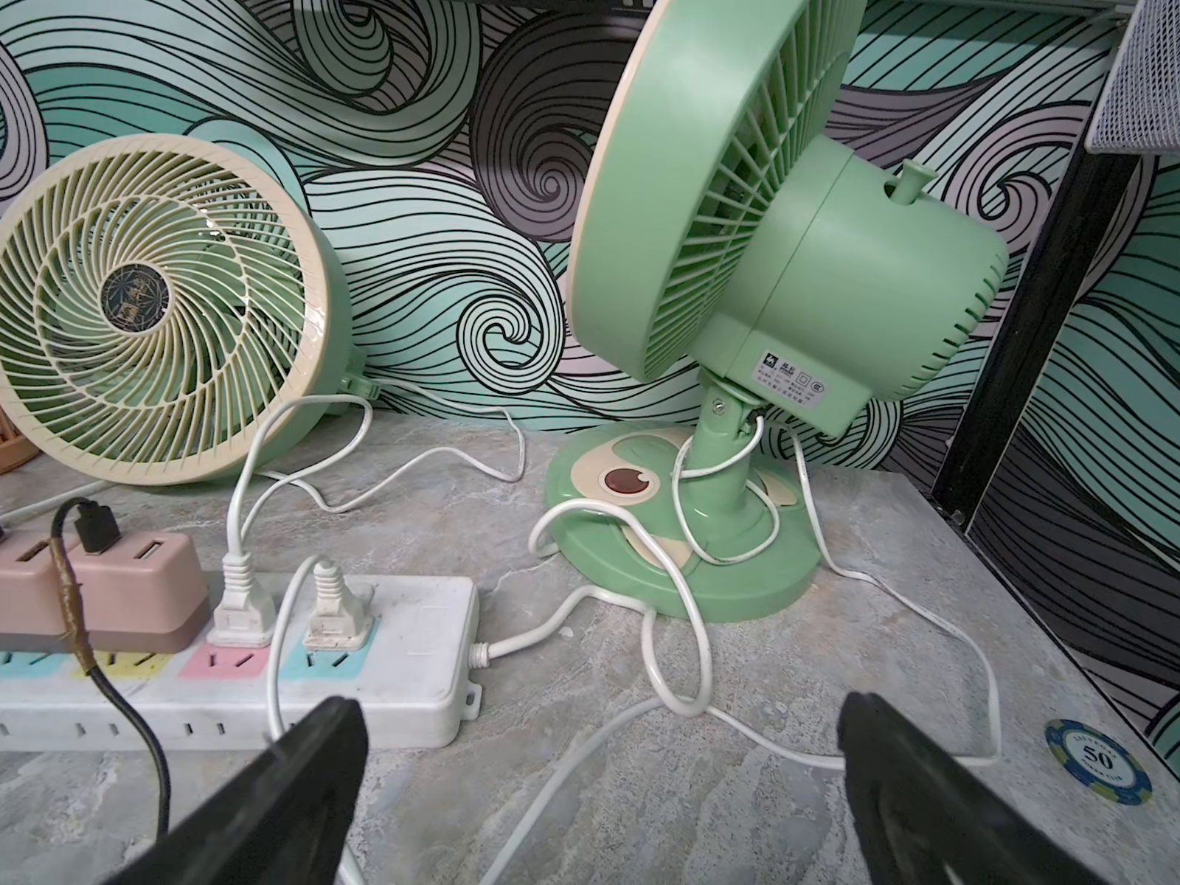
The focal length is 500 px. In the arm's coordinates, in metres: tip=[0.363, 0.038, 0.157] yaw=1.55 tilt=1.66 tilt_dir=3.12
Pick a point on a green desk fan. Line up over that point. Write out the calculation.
Green desk fan: at (790, 269)
Where the gripper would land: below the image
Offset right in the image ≈ 0.097 m
Offset up in the image ≈ 0.198 m
Image right, in the arm's axes = (cos(yaw), sin(yaw)) = (cos(1.55), sin(1.55)) = (0.021, 1.000)
Image up, in the arm's axes = (-sin(yaw), cos(yaw)) = (-1.000, 0.021)
Move = offset right × image right + offset up × image up = 0.097 × (0.021, 1.000) + 0.198 × (-1.000, 0.021) = (-0.196, 0.101) m
Goal = tip + move = (0.363, 0.038) + (-0.196, 0.101) = (0.167, 0.139) m
Length of the move = √((-0.196)² + 0.101²) = 0.220 m
Lined up before moving (within 0.02 m)? 0.220 ≥ 0.02, so no
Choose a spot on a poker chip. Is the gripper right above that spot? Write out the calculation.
Poker chip: at (1096, 763)
Where the gripper would land: below the image
Offset right in the image ≈ 0.273 m
Offset up in the image ≈ 0.115 m
Image right, in the arm's axes = (cos(yaw), sin(yaw)) = (cos(1.55), sin(1.55)) = (0.021, 1.000)
Image up, in the arm's axes = (-sin(yaw), cos(yaw)) = (-1.000, 0.021)
Move = offset right × image right + offset up × image up = 0.273 × (0.021, 1.000) + 0.115 × (-1.000, 0.021) = (-0.109, 0.275) m
Goal = tip + move = (0.363, 0.038) + (-0.109, 0.275) = (0.254, 0.313) m
Length of the move = √((-0.109)² + 0.275²) = 0.296 m
Lined up (within 0.02 m)? 0.296 ≥ 0.02, so no
